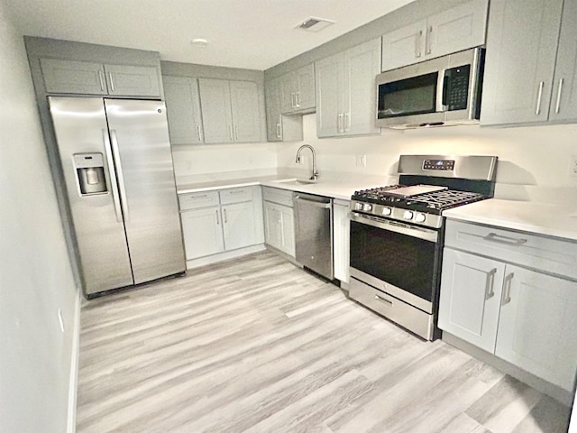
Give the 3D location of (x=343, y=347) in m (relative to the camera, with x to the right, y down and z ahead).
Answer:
(0.37, 0.90, 2.17)

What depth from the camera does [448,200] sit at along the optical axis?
2123 millimetres

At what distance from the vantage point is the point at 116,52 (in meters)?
2.93

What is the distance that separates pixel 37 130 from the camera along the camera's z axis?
8.18 ft

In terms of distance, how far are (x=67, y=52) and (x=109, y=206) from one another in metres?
1.35

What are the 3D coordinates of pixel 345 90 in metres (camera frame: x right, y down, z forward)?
(0.53, -1.15, 2.92)

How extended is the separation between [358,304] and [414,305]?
610 millimetres

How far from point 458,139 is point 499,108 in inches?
20.5

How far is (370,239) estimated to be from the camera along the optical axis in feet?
8.16

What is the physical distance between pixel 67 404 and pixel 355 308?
79.1 inches

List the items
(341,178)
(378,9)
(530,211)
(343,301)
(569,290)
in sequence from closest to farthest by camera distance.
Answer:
1. (569,290)
2. (530,211)
3. (378,9)
4. (343,301)
5. (341,178)

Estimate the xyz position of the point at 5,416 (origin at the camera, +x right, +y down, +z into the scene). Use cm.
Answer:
(-75, 53, 84)

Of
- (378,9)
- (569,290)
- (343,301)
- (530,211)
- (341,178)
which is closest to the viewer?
(569,290)

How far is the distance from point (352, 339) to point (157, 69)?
9.94 ft

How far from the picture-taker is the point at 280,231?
374 centimetres

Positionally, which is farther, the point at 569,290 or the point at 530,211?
the point at 530,211

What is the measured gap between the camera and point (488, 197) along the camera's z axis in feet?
7.38

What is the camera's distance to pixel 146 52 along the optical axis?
3064mm

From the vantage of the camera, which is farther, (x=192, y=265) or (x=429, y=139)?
(x=192, y=265)

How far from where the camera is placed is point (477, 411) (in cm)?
163

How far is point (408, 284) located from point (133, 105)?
9.30 feet

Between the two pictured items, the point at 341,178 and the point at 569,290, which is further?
the point at 341,178

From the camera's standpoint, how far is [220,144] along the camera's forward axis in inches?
163
